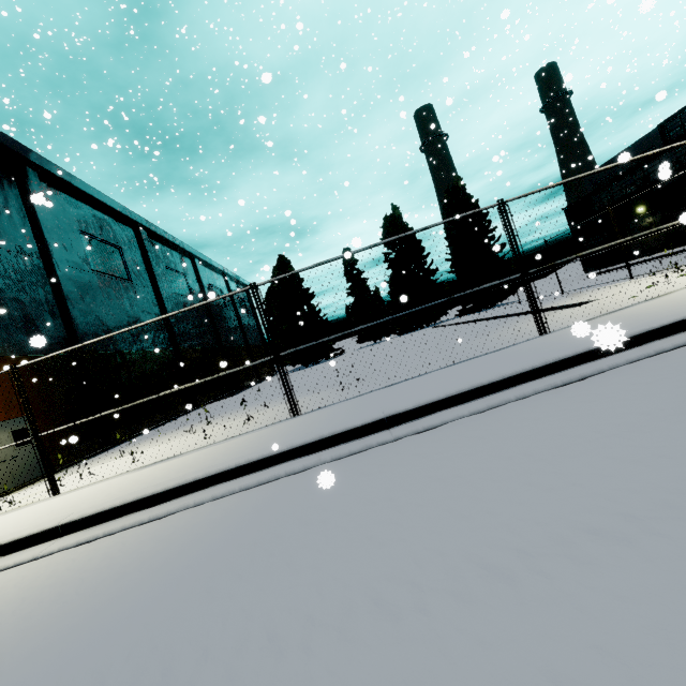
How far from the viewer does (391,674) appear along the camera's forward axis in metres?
1.53

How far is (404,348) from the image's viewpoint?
18031mm

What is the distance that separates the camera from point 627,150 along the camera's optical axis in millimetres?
61188

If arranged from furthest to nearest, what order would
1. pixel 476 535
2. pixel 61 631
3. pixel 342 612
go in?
pixel 61 631 → pixel 476 535 → pixel 342 612

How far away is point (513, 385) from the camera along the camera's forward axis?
16.1ft

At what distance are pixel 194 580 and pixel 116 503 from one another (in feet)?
9.95

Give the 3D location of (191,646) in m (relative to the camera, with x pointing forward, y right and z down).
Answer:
(2.08, -0.92, 1.85)

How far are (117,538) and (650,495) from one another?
551cm

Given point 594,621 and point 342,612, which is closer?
point 594,621

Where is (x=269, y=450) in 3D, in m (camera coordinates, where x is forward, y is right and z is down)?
(4.99, -1.07, 1.57)

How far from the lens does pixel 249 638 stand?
200 cm

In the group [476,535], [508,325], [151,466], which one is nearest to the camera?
[476,535]

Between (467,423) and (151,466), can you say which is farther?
(151,466)

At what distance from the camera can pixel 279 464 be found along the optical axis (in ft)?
16.2

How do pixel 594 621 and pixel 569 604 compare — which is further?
pixel 569 604

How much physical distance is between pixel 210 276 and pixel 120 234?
17.0m

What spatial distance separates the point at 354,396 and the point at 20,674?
19.3ft

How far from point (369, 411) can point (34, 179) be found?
22758mm

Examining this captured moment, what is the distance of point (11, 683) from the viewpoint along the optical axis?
2.29 m

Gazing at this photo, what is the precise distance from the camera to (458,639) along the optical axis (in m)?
1.58

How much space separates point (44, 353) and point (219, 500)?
1650 cm

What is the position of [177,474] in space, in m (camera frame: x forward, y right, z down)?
(5.68, -2.74, 2.18)

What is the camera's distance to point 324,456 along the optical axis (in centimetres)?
466
